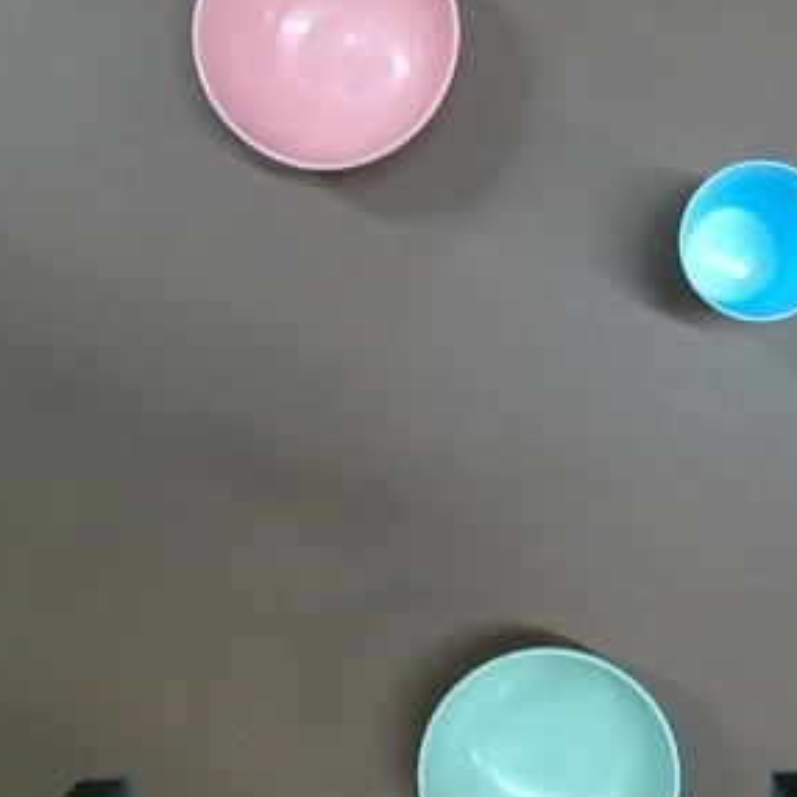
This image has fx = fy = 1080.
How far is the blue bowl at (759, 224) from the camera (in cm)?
55.4
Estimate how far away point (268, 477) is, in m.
0.600
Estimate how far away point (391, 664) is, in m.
0.604
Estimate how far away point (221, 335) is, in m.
0.597
